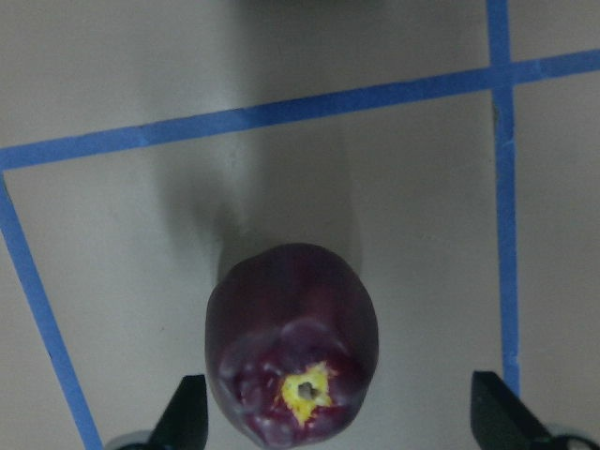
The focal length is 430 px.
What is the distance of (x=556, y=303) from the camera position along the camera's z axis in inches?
9.14

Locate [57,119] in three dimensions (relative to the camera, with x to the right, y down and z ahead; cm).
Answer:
(-10.7, -4.7, 18.9)

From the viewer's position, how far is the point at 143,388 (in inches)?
9.07

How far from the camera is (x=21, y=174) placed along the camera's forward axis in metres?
0.194

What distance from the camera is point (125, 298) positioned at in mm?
215

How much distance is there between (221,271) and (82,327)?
76 mm

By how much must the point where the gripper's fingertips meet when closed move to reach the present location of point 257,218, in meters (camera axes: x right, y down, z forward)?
(-0.034, -0.061, 0.048)

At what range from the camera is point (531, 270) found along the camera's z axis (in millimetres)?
226

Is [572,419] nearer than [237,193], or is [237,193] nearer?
[237,193]

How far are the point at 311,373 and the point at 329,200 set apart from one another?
0.284ft

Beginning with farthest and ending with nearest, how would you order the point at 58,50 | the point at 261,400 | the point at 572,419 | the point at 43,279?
the point at 572,419 > the point at 43,279 > the point at 58,50 > the point at 261,400

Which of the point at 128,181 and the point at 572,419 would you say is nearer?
the point at 128,181

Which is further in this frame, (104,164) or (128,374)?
(128,374)

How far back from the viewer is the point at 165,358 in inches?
8.90

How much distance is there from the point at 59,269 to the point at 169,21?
0.126 metres

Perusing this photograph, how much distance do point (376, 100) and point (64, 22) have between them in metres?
0.135

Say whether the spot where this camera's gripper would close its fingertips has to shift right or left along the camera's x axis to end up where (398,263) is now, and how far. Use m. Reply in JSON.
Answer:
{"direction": "right", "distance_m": 0.036}

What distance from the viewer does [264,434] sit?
15.3cm

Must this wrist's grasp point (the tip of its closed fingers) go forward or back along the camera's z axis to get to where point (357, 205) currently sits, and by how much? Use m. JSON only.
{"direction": "forward", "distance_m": 0.049}

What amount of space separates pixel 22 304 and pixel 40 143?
0.080m

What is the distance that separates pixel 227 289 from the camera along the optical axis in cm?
17.9

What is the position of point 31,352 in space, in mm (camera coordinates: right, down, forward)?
(-137, 64, 219)

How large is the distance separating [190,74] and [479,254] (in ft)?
0.535

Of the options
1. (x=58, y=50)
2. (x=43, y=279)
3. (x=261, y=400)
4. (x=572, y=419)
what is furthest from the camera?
(x=572, y=419)

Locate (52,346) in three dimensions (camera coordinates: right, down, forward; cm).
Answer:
(-12.6, 6.0, 21.9)

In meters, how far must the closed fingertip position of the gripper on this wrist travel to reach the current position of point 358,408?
0.014

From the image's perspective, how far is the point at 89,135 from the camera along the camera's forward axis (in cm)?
19.1
